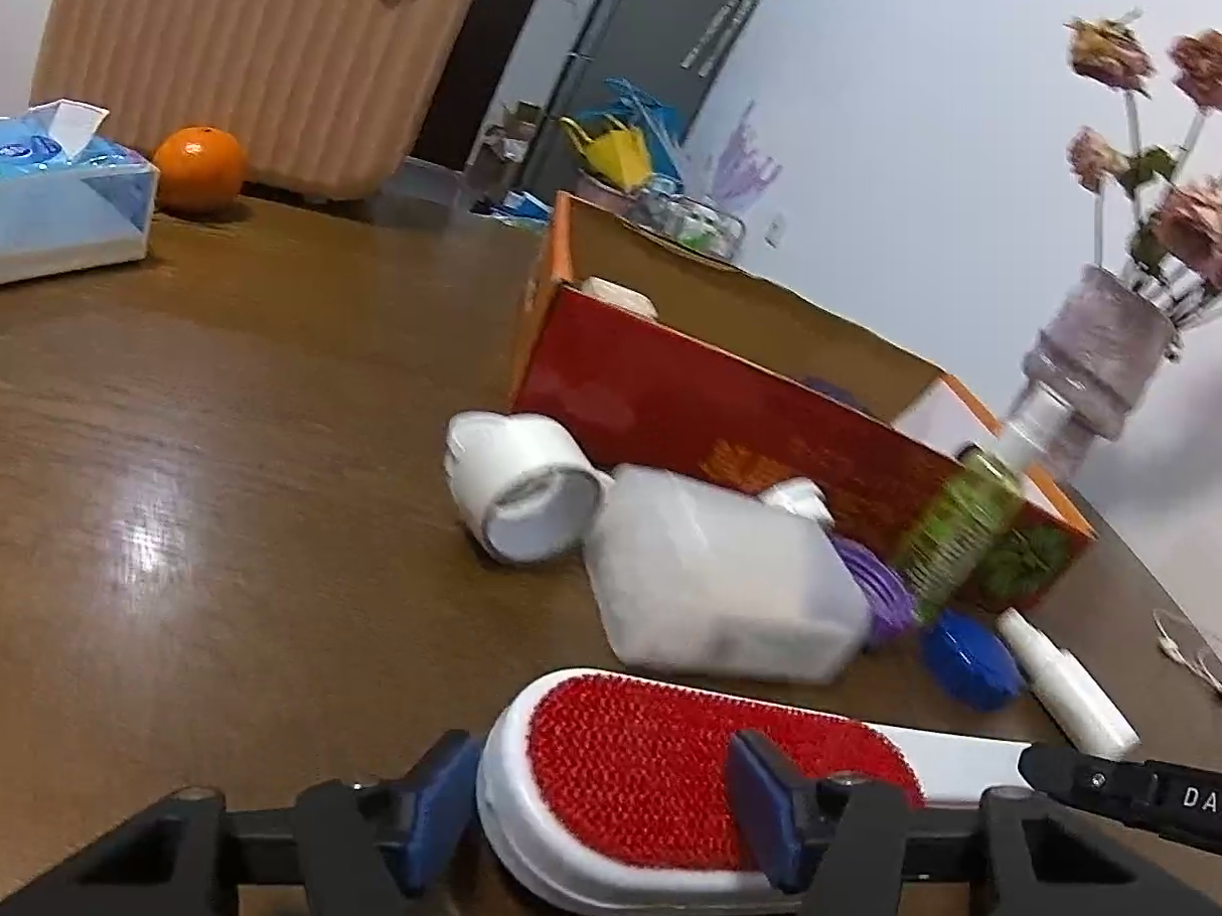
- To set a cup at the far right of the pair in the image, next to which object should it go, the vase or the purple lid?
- The vase
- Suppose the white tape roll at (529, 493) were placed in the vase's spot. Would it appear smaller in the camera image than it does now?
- Yes
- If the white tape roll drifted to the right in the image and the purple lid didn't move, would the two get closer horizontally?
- Yes
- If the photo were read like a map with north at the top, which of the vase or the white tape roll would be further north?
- The vase
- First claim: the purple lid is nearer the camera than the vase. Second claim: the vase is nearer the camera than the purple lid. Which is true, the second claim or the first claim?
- The first claim
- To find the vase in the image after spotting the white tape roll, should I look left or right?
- Right
